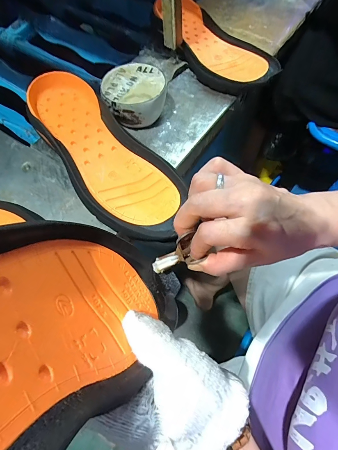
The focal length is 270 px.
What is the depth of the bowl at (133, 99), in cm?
46.4
